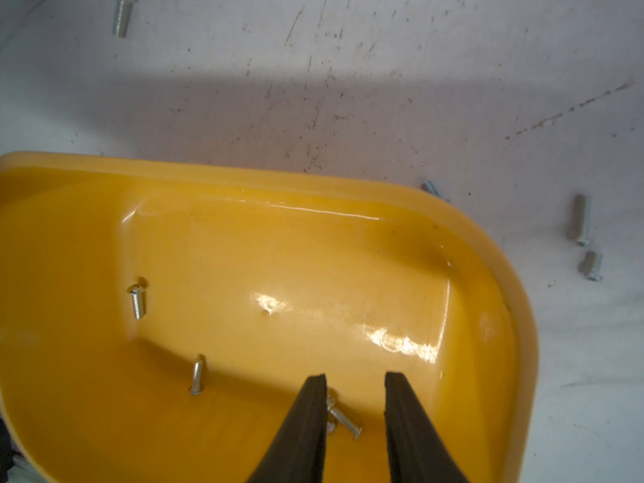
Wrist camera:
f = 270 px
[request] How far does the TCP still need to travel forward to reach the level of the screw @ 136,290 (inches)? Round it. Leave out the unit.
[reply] 4
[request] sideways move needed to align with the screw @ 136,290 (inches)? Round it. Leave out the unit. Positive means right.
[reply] -6
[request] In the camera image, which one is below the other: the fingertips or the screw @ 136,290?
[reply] the fingertips
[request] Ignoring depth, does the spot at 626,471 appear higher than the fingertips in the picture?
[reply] no
